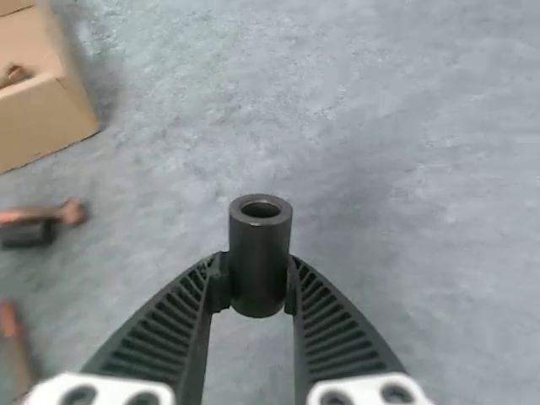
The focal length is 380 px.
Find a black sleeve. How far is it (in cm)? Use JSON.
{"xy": [260, 240], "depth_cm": 11.5}
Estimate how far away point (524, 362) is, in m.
0.235
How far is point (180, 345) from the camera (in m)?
0.090
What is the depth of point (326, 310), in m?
0.102
